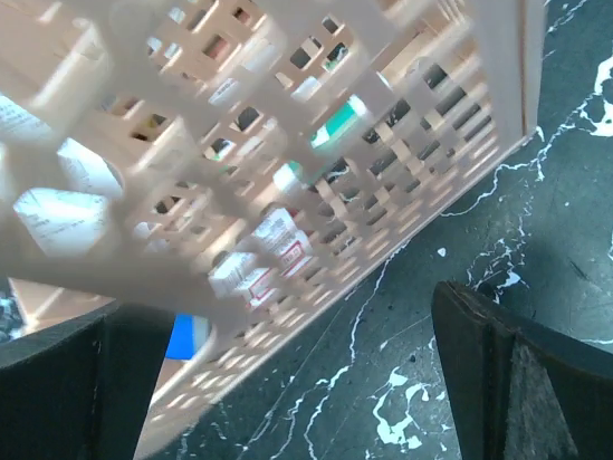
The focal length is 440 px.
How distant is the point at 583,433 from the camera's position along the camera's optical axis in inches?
2.53

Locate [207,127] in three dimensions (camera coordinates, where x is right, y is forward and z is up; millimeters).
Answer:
(-21, 95, 22)

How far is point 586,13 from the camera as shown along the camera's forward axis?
203 millimetres

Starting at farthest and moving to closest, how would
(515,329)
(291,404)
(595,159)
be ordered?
1. (291,404)
2. (595,159)
3. (515,329)

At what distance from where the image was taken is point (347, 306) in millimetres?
251

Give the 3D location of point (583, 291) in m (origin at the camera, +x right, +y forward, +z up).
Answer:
(0.130, 0.198, -0.029)

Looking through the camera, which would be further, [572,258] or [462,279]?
[462,279]

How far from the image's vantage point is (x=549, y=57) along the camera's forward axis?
21.0 centimetres

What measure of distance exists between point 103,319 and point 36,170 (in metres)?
0.039

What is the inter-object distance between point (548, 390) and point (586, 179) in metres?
0.163

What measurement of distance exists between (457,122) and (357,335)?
137 mm

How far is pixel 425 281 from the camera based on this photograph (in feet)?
0.761

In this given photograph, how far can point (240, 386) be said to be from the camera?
281mm

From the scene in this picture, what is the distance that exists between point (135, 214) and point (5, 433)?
0.049 meters

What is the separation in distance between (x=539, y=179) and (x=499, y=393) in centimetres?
14.9

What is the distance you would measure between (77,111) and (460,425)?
119 mm

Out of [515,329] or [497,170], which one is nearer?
[515,329]

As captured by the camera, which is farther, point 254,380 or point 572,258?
point 254,380

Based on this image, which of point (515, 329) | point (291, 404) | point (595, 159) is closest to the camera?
point (515, 329)

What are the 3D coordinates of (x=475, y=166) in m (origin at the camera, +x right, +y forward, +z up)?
(0.079, 0.202, 0.029)

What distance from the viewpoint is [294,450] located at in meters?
0.263

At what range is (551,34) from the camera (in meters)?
0.210

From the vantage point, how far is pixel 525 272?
21.0 centimetres
